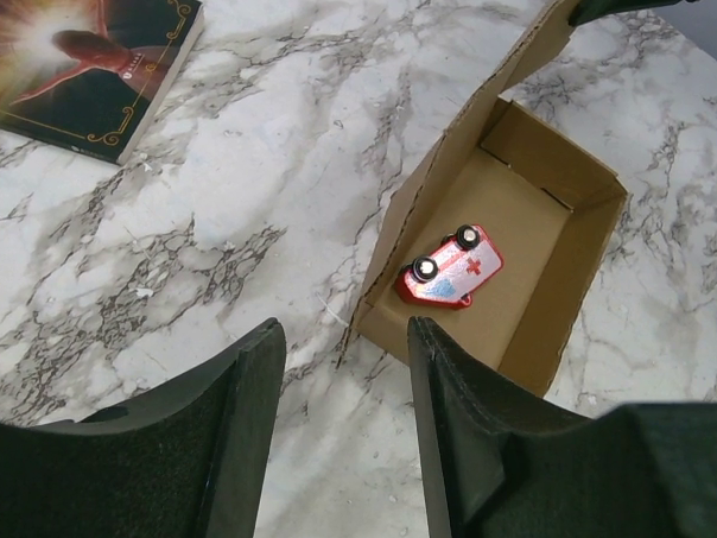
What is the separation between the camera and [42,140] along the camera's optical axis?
28.6 cm

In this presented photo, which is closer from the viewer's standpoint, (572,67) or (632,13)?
(572,67)

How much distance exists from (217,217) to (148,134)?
0.253ft

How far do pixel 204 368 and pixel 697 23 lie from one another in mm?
711

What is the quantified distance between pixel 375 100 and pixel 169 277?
213mm

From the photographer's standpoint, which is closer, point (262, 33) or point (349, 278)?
point (349, 278)

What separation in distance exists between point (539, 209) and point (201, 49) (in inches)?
11.17

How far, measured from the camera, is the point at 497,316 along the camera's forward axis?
0.307 m

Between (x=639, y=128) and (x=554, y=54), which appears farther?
(x=639, y=128)

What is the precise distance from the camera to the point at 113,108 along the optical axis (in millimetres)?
300

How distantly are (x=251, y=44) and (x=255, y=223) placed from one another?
163 millimetres

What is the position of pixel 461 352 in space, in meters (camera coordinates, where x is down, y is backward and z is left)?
(0.020, -0.110, -0.024)

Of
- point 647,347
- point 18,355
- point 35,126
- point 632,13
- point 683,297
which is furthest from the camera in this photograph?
point 632,13

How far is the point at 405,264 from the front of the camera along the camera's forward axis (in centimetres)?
30.7

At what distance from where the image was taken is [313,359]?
27.3 cm

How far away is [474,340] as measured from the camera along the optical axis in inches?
11.69

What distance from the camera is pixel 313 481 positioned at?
245 mm

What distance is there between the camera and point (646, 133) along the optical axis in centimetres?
44.6

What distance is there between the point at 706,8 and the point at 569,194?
1.360 feet

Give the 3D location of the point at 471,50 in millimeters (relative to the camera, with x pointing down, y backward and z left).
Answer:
(-205, -433, -107)

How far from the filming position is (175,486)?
0.065 m

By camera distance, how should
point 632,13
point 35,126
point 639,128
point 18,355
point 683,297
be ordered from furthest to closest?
point 632,13
point 639,128
point 683,297
point 35,126
point 18,355

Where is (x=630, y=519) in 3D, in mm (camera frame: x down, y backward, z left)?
(19, -34, -20)
